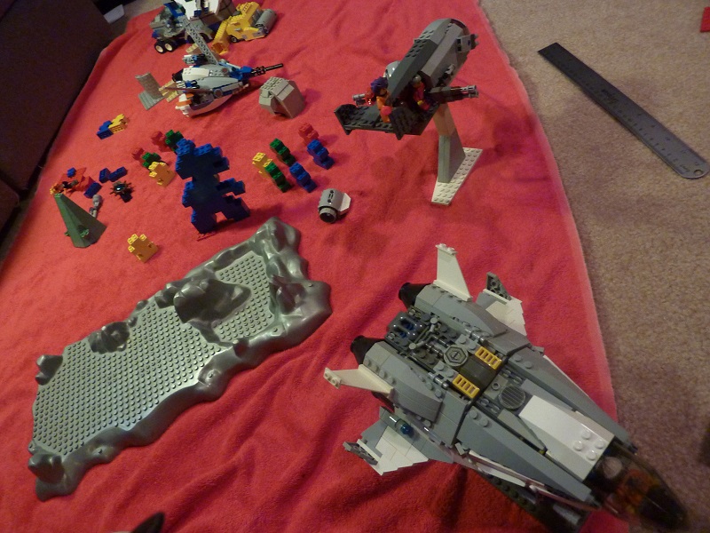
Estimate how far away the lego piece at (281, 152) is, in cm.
81.2
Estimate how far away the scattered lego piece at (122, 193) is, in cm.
91.7
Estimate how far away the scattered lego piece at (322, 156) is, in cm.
75.6
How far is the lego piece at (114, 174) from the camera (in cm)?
97.9
